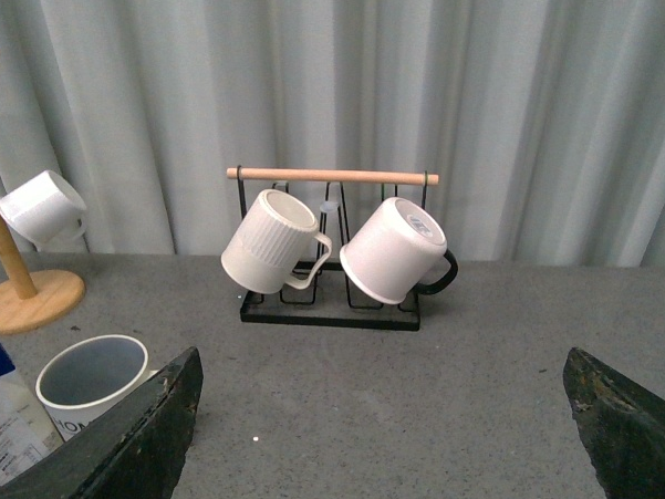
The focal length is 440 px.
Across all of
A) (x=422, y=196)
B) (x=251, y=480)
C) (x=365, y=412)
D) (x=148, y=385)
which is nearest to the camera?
(x=148, y=385)

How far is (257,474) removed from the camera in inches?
14.69

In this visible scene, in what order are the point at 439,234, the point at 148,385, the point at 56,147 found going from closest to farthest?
the point at 148,385, the point at 439,234, the point at 56,147

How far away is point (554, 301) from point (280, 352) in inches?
14.86

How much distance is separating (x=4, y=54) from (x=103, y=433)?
0.677 meters

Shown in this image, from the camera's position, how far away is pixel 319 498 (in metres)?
0.353

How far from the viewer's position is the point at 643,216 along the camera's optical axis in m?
0.635

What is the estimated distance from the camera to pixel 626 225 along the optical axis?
2.157 ft

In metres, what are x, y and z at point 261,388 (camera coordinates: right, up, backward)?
(-0.074, -0.146, -0.458)

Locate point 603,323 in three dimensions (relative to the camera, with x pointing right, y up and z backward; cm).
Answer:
(34.4, -9.4, -54.8)

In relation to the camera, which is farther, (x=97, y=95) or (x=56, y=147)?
(x=56, y=147)

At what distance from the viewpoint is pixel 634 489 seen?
0.076 metres

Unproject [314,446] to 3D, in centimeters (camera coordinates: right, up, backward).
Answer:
(-1.6, -18.0, -39.7)

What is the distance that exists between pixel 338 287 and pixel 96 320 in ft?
1.041

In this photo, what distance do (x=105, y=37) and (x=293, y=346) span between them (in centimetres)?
44.0

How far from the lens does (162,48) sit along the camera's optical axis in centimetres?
57.3

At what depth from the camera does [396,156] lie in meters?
0.638

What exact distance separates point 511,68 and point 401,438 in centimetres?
46.7

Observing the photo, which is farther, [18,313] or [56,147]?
[56,147]

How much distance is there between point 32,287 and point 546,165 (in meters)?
0.746

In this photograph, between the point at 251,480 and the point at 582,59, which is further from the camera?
the point at 582,59

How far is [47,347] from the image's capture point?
0.520 m

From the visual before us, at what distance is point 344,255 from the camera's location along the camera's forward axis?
0.499 metres
